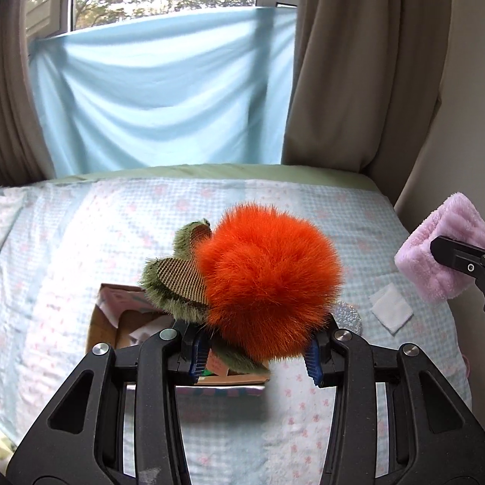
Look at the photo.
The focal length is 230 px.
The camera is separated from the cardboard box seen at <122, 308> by 42.7 centimetres.
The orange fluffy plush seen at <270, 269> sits 8.1 centimetres from the camera.
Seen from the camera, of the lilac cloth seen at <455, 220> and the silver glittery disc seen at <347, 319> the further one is the silver glittery disc.
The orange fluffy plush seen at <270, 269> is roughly 5.6 centimetres across.
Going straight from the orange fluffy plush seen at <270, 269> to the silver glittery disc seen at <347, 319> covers 45.5 centimetres.
